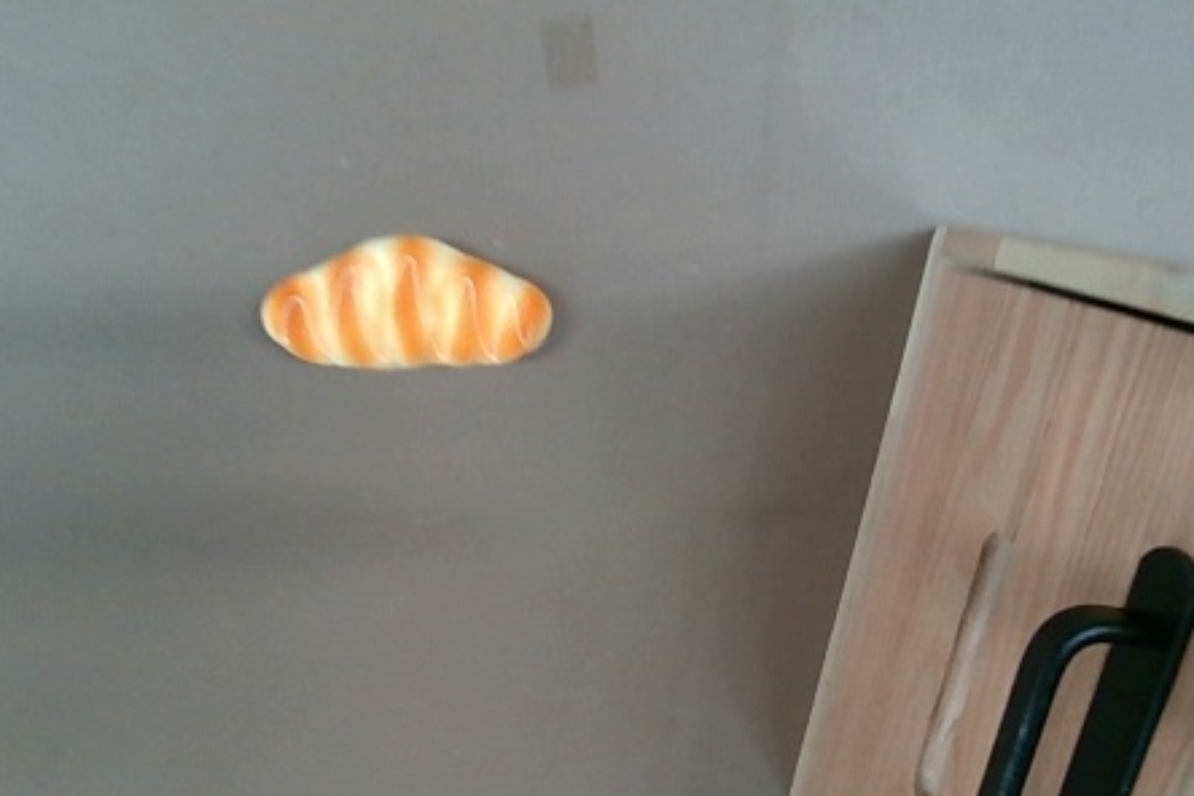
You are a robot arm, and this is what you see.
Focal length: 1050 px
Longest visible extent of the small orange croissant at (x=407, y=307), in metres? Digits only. 0.136
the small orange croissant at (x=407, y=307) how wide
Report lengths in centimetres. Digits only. 6.1
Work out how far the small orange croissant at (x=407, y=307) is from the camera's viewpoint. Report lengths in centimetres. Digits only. 48.4
